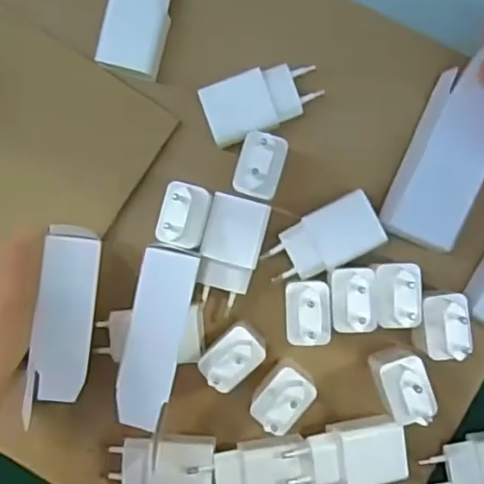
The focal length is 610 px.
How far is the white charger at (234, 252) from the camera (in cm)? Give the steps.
Edge pixels: (256, 201), (226, 312)
True span ≈ 7.8 cm
Span in pixels = sqrt((256 - 226)^2 + (312 - 201)^2) = 115 px
Distance from the camera = focal length * true span / span in pixels = 610 * 7.8 / 115 = 41.4 cm
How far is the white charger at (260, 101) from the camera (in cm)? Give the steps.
Edge pixels: (202, 111), (315, 67)
True span ≈ 8.1 cm
Span in pixels = sqrt((315 - 202)^2 + (111 - 67)^2) = 121 px
Distance from the camera = focal length * true span / span in pixels = 610 * 8.1 / 121 = 40.8 cm
